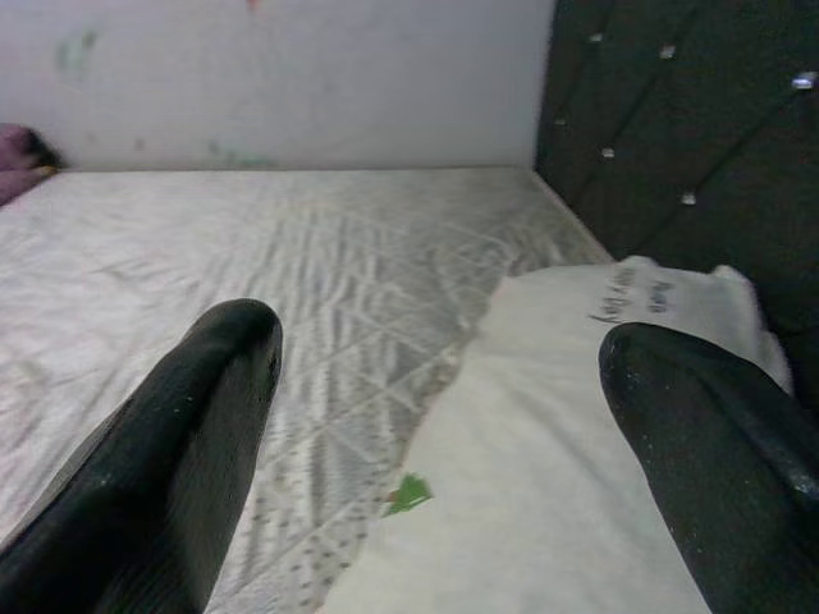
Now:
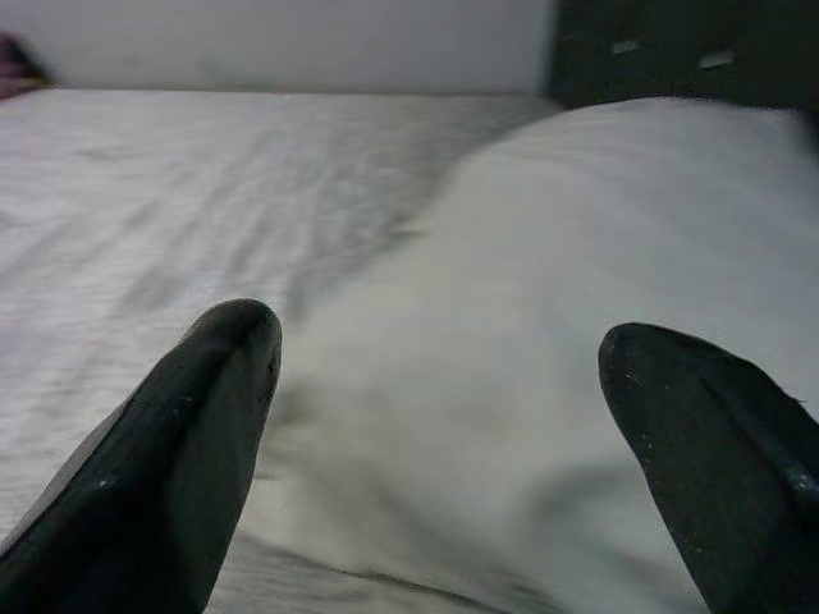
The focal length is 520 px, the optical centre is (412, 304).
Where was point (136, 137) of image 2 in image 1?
[153, 245]
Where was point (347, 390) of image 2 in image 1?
out of view
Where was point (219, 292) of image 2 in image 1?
hidden
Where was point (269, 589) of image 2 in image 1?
out of view
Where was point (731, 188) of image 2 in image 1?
hidden
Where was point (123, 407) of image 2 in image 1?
on the gripper
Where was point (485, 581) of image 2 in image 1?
out of view
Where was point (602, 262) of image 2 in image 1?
[577, 594]
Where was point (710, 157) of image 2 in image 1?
hidden
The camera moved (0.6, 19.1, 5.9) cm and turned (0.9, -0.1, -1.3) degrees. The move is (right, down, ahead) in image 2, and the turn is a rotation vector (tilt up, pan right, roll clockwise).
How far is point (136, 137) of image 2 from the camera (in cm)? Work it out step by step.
In image 1: (153, 245)
Lens distortion: small
Without the rotation = (153, 245) rotated by (-0.9, 0.1, 1.3) degrees = (156, 247)
Shift in y = 247 − 137 = 110 px
Pixels from centre = 247 − 304 = -57 px
Depth = (focal length × move down − pixels from centre × move ahead) / shift = (520 × 19.1 − (-57) × 5.9) / 110 = (9932 − (-336.3)) / 110 = 10268.3 / 110 = 93.3 cm
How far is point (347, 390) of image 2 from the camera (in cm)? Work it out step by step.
In image 1: out of view, so can't triangulate
Estimated depth ≈ 23.9 cm
